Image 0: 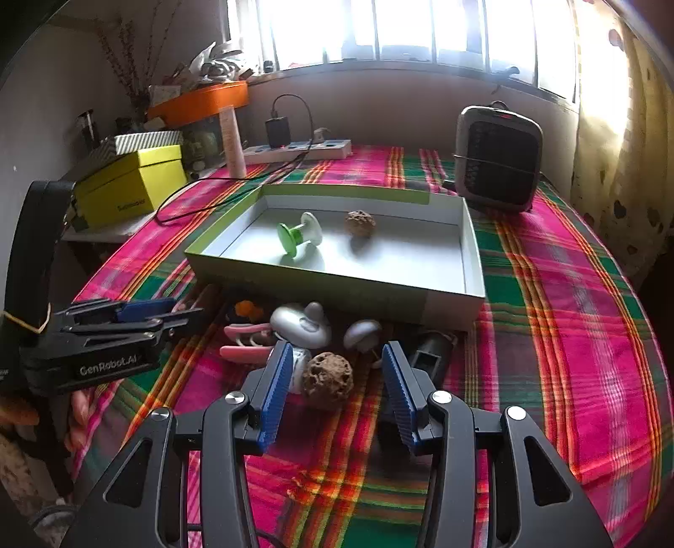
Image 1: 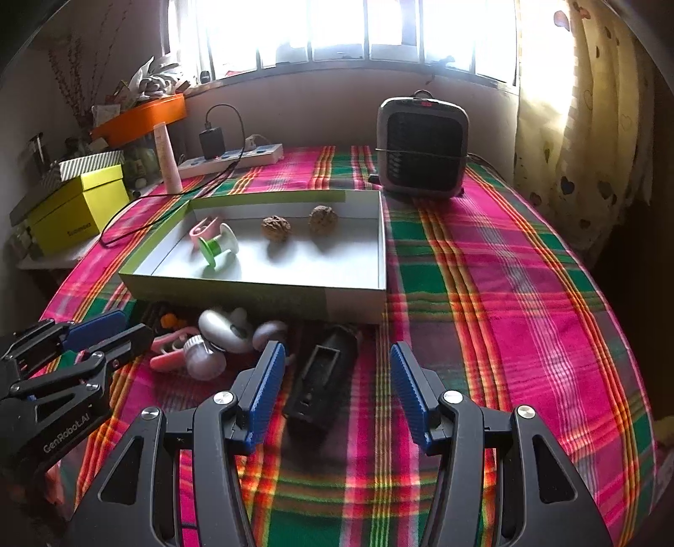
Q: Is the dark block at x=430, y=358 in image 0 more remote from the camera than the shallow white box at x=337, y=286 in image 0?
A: No
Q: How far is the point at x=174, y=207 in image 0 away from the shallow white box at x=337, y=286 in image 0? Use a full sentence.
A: The segment joining the point at x=174, y=207 in image 0 and the shallow white box at x=337, y=286 in image 0 has a length of 381mm.
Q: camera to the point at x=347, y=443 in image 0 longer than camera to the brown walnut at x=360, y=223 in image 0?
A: No
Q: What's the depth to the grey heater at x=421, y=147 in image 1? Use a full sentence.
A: The grey heater at x=421, y=147 in image 1 has a depth from the camera of 273mm.
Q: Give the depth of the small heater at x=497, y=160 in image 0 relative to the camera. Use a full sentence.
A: From the lens, the small heater at x=497, y=160 in image 0 is about 245mm away.
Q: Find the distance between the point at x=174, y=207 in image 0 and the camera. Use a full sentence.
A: The point at x=174, y=207 in image 0 is at a depth of 382mm.
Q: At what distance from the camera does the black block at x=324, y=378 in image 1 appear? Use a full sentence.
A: The range from the camera to the black block at x=324, y=378 in image 1 is 132mm.
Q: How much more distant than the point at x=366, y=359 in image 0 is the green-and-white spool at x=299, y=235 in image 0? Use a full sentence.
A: The green-and-white spool at x=299, y=235 in image 0 sits deeper in the scene than the point at x=366, y=359 in image 0, by 68mm.
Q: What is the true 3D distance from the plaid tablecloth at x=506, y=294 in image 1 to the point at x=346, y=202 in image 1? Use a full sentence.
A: Between the plaid tablecloth at x=506, y=294 in image 1 and the point at x=346, y=202 in image 1, the distance is 185mm.
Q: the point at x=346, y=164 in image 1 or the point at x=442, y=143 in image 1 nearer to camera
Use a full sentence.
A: Out of the point at x=346, y=164 in image 1 and the point at x=442, y=143 in image 1, closest to the camera is the point at x=442, y=143 in image 1.
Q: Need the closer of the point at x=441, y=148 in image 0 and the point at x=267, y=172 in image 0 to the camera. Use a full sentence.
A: Weighing the point at x=441, y=148 in image 0 against the point at x=267, y=172 in image 0 for camera distance, the nearer is the point at x=267, y=172 in image 0.
